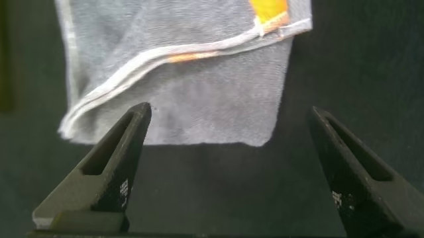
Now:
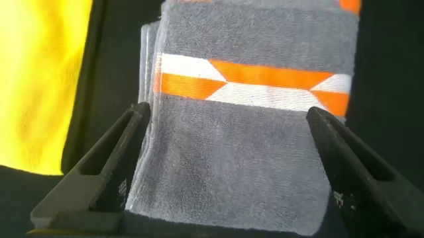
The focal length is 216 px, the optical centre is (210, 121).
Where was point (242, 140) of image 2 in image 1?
hidden
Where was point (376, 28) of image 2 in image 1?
out of view
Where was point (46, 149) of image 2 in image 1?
out of view
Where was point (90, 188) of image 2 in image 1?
on the gripper
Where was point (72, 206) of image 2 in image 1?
on the gripper
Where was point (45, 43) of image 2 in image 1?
out of view
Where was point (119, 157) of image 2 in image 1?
on the gripper
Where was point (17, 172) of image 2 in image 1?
out of view
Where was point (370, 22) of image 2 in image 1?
out of view
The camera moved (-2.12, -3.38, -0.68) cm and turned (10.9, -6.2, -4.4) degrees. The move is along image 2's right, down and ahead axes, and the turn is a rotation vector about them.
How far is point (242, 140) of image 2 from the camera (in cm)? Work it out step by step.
Same point in image 1: hidden, so can't triangulate
Depth ≈ 18.8 cm
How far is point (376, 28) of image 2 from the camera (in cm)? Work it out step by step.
Same point in image 1: out of view, so can't triangulate
Depth ≈ 18.9 cm
